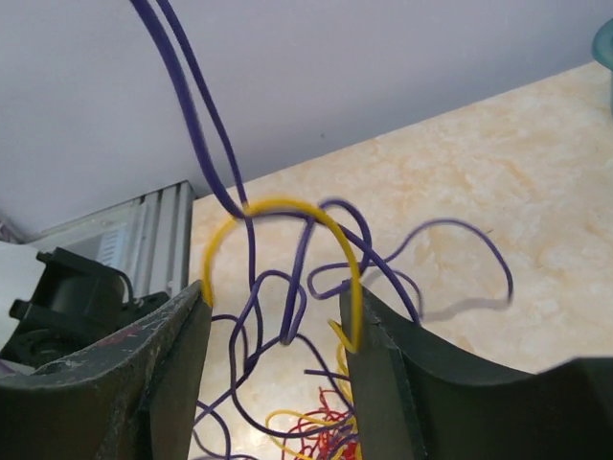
Comparing how far point (436,95) and point (265,400) are from the camera, the nearer is point (265,400).
Point (513,253) is at a depth of 15 inches.
Point (528,185) and point (513,253) are 4 inches apart.
Point (351,312) sits 5 inches from the camera.
